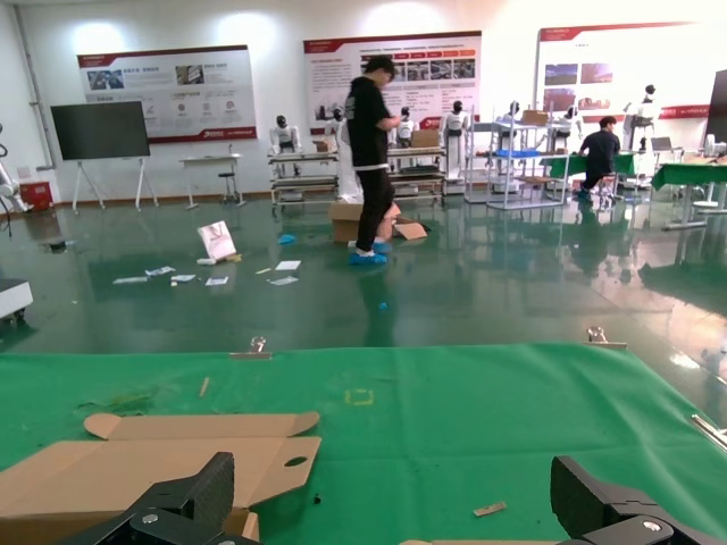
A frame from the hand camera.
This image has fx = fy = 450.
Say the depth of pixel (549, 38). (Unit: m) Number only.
6.337
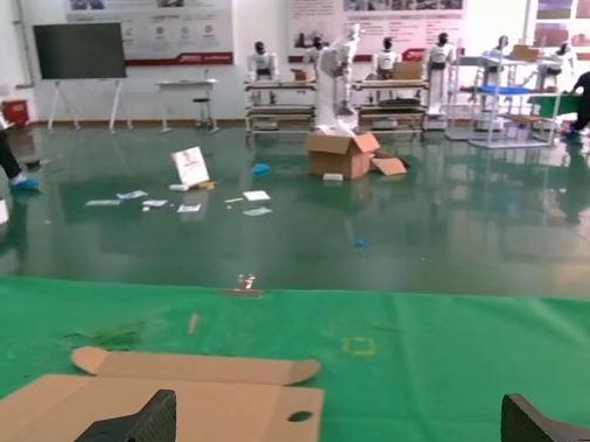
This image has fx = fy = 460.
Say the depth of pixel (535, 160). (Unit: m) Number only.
5.467
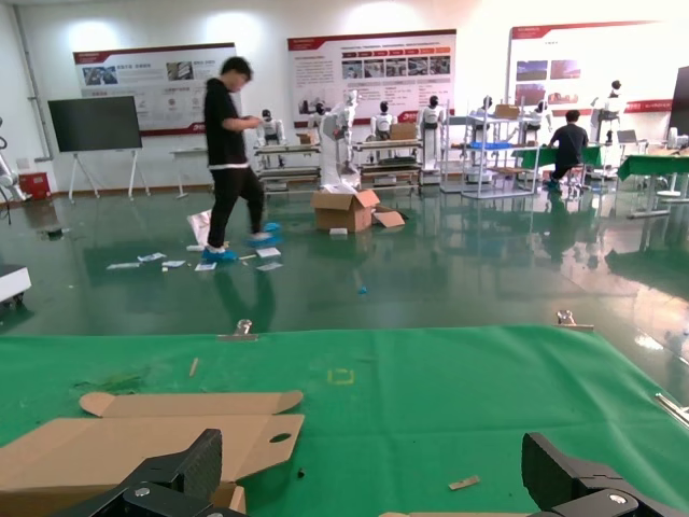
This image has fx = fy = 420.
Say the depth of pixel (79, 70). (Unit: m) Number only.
6.581
